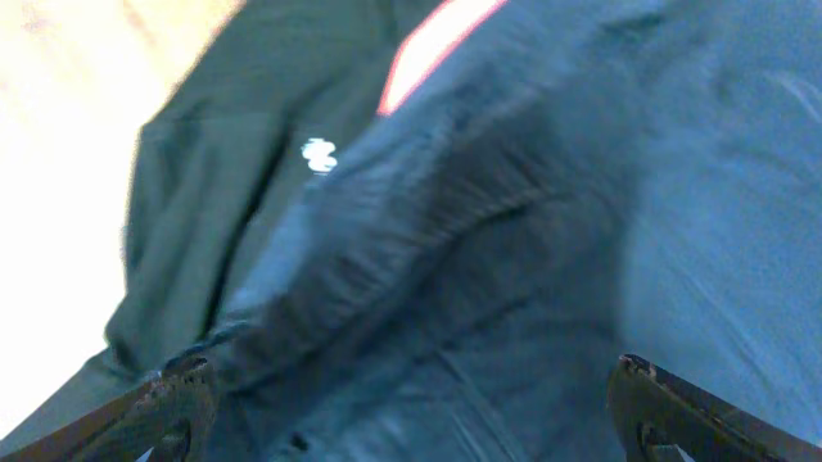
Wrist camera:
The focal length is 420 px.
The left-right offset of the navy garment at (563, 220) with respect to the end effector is 8 centimetres right.
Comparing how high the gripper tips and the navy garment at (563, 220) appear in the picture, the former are lower.
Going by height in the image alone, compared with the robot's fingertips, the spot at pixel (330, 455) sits lower.
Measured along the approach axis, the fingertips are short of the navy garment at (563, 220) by 13 centimetres.
